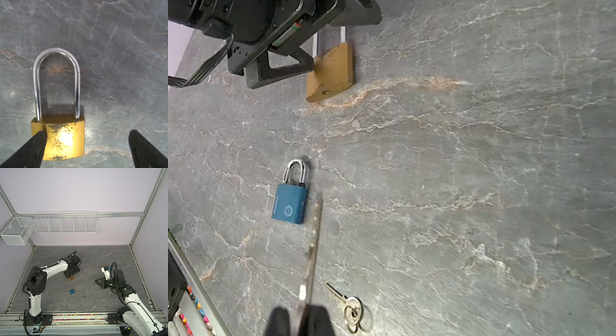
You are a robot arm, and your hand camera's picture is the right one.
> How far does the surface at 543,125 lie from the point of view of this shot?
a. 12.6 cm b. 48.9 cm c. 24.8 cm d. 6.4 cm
c
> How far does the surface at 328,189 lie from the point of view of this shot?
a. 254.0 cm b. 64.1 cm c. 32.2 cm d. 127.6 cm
c
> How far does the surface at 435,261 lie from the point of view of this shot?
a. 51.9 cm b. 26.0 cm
b
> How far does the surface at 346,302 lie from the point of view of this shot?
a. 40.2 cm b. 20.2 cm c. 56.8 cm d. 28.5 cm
d
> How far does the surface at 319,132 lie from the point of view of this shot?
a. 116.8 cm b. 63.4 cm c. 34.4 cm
c
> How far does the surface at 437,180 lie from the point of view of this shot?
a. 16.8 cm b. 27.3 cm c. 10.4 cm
b
